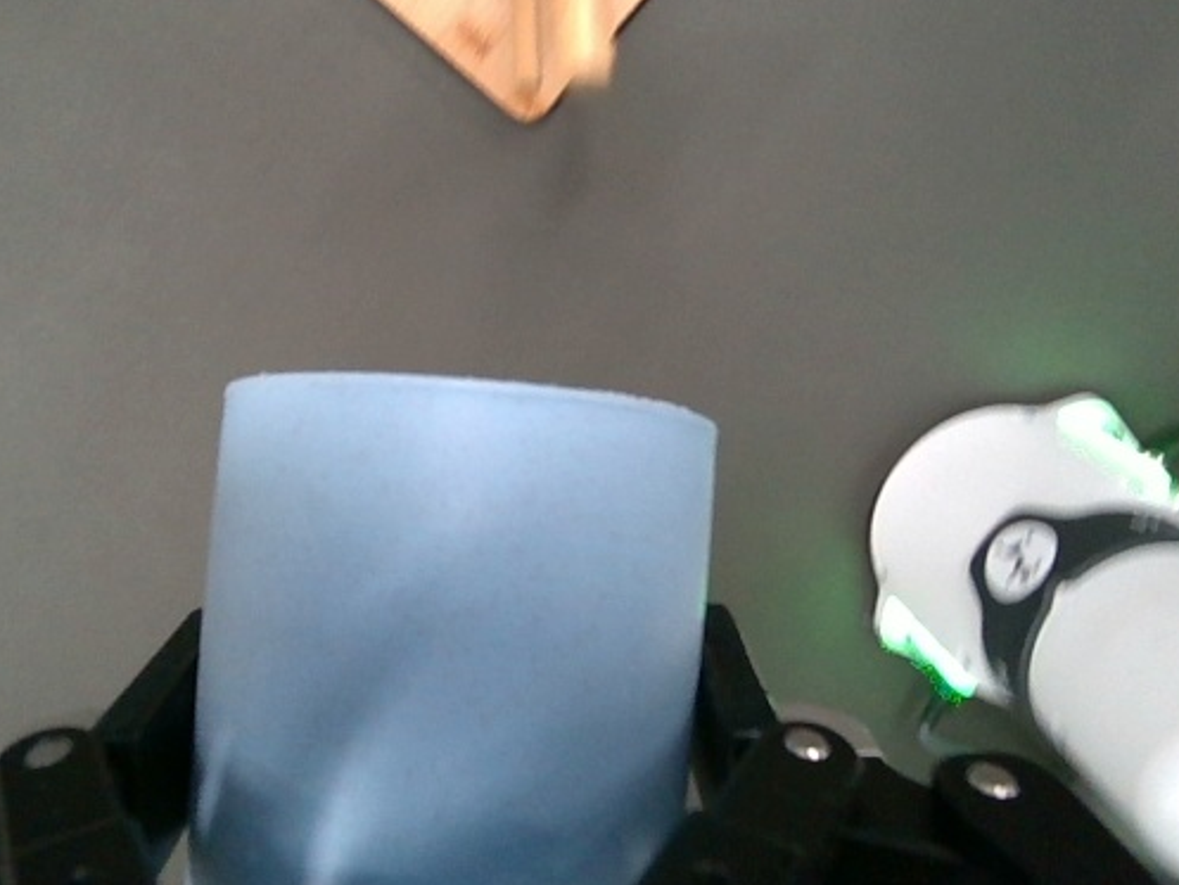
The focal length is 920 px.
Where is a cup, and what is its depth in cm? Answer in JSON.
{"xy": [454, 608], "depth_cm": 10.4}
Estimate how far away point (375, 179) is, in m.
0.495
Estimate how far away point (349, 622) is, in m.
0.106
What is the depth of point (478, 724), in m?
0.104
